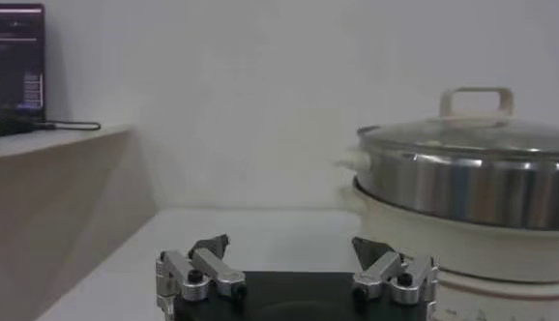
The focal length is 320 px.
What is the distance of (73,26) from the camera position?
28.71 inches

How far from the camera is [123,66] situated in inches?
29.03

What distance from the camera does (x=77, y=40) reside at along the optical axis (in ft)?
2.40

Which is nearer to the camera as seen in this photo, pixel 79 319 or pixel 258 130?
pixel 79 319

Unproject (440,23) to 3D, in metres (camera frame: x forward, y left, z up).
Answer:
(0.687, -0.349, 0.296)

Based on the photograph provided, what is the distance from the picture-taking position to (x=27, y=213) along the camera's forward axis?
31.55 inches

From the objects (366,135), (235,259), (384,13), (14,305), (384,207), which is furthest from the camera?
(14,305)

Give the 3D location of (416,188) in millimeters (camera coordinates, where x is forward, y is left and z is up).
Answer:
(345, -149, -30)

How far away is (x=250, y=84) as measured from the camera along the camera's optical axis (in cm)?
73.1

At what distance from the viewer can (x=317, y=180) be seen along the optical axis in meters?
0.76

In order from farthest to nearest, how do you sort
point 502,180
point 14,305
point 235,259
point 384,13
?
point 14,305
point 384,13
point 235,259
point 502,180

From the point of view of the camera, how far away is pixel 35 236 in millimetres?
811

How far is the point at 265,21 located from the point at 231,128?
9.81 inches

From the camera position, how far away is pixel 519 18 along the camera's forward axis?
0.66 meters

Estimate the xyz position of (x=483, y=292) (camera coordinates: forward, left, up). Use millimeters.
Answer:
(311, -202, -131)

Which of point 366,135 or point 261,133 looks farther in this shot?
point 261,133

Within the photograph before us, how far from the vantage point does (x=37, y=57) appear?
70.7 cm

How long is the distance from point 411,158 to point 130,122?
2.139ft

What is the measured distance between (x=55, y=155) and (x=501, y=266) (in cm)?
90.3

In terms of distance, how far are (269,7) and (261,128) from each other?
26.7 centimetres

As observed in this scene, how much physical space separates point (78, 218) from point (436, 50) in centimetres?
94.4

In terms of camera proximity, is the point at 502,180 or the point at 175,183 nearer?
the point at 502,180

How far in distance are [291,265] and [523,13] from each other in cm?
69.3
